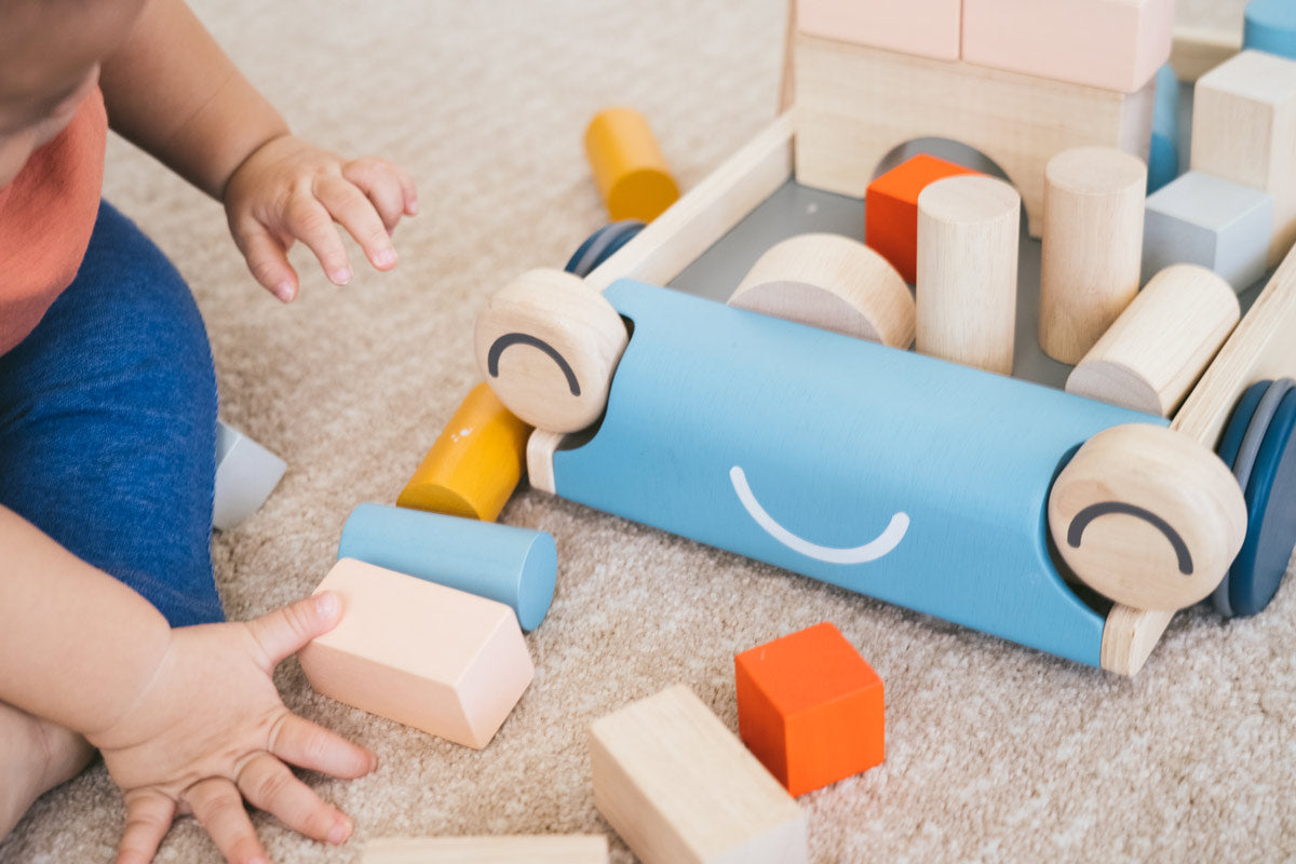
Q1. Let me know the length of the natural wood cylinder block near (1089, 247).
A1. It comes to about 7.7 centimetres.

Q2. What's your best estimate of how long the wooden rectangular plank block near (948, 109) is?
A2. I make the wooden rectangular plank block near (948, 109) about 14.5 centimetres.

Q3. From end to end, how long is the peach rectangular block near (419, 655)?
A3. Maybe 7.9 centimetres.

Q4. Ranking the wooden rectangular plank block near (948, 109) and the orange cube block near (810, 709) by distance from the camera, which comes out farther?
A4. the wooden rectangular plank block

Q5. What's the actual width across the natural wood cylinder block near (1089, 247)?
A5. Something like 3.5 centimetres.

